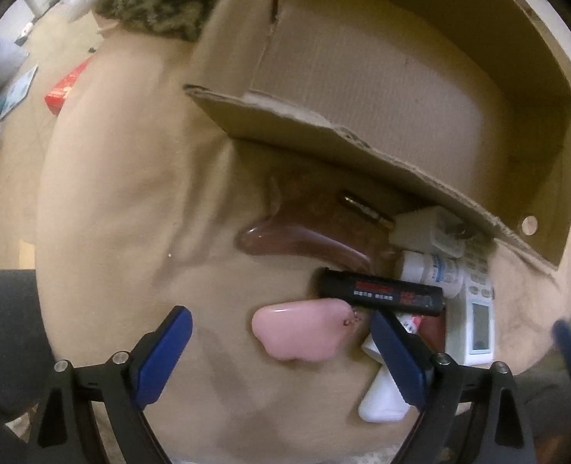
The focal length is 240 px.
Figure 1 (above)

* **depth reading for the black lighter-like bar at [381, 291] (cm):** 12.8
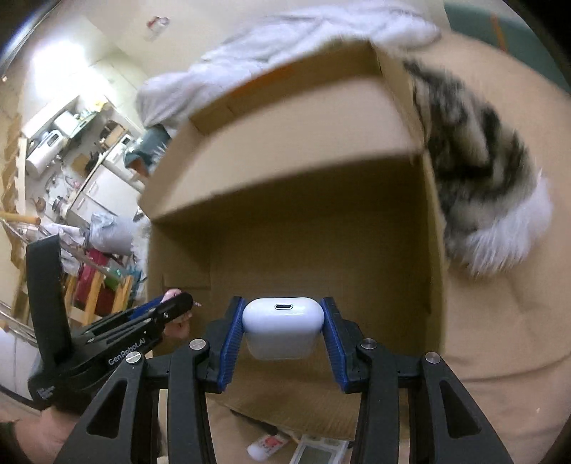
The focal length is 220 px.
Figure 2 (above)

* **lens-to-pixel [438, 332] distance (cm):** 9.2
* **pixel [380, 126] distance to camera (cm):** 12.5
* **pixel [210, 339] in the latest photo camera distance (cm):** 8.2
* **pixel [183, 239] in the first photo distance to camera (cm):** 12.6
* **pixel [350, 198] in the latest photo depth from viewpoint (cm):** 18.0
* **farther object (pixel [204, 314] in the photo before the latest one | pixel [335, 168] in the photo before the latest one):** pixel [335, 168] in the photo before the latest one
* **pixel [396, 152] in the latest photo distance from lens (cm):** 10.8
